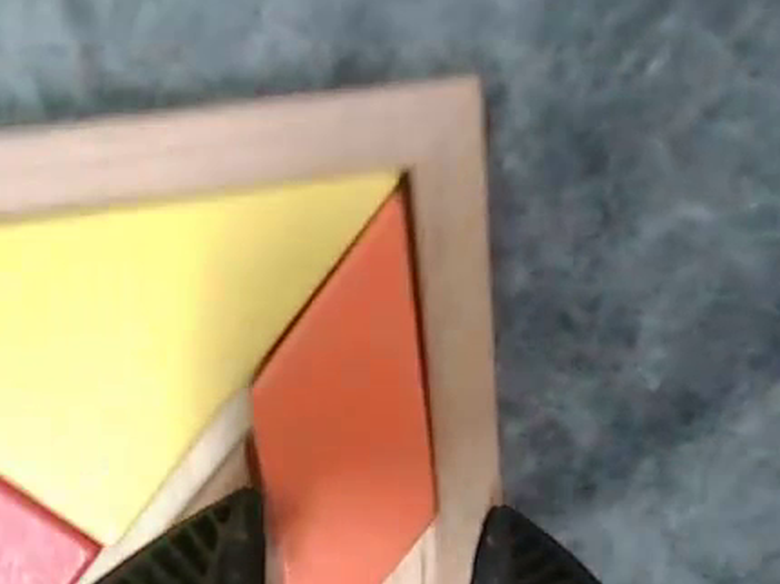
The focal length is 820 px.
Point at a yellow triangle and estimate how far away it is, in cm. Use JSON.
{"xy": [78, 361], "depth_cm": 12.3}
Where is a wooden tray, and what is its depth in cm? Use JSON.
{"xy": [461, 225], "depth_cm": 11.4}
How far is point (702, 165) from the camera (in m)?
0.116
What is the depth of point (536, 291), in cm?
12.4
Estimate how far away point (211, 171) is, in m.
0.113
